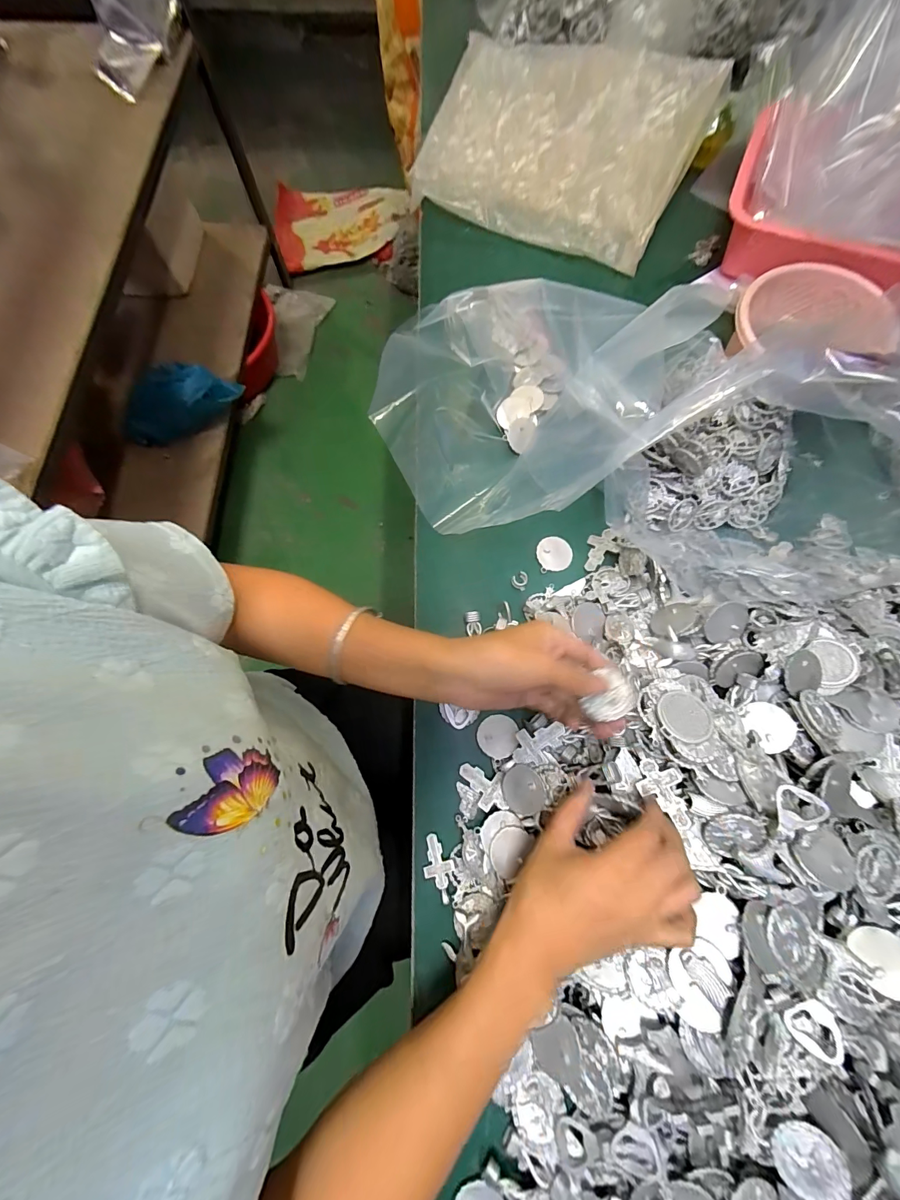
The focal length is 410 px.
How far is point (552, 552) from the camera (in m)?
0.419
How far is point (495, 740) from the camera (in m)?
0.359
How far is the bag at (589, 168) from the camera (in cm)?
52.8
